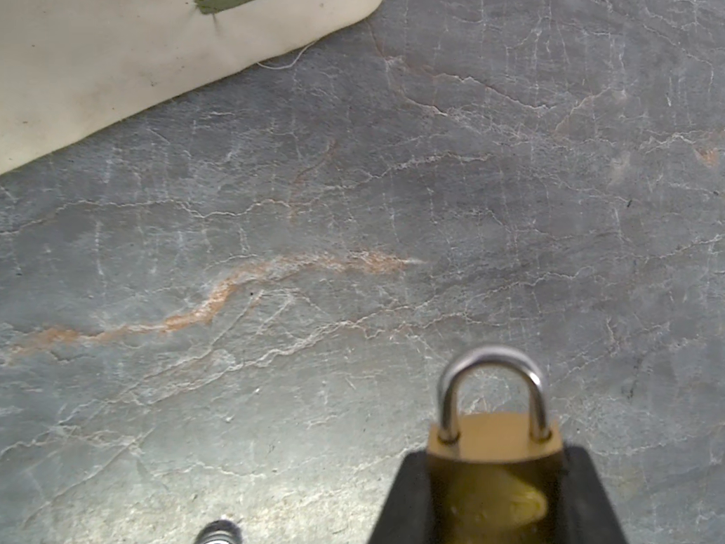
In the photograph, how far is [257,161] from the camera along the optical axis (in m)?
0.249

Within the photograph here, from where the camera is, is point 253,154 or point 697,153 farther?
point 697,153

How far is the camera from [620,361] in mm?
280

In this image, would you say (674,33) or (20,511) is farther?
(674,33)

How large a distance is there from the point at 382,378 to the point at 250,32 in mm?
174

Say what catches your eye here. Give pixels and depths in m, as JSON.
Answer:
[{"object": "brass padlock", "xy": [490, 497], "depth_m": 0.080}]

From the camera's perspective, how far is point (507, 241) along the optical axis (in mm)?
266

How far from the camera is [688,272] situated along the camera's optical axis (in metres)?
0.282

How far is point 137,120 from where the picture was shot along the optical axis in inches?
9.55

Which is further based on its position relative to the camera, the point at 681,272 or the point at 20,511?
the point at 681,272

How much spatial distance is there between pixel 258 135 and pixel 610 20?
22.6 centimetres

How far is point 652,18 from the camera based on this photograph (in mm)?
268

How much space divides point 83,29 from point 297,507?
0.741 ft

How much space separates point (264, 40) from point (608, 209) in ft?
0.708

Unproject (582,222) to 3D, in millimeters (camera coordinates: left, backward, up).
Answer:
(-136, -271, 27)

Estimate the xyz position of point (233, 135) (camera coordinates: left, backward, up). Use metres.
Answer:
(0.059, -0.247, 0.063)

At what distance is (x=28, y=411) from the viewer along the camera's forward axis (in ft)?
0.811

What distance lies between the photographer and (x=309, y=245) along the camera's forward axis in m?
0.254
